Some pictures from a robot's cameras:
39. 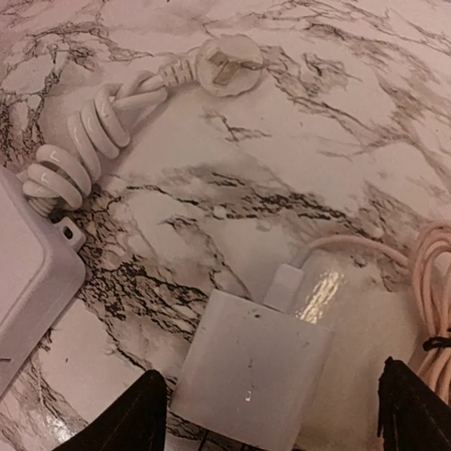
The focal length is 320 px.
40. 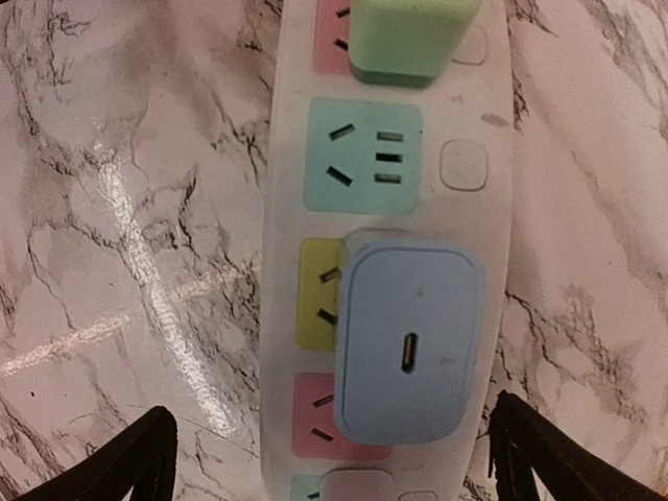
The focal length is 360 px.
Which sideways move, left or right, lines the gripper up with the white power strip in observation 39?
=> left
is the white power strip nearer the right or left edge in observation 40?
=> right
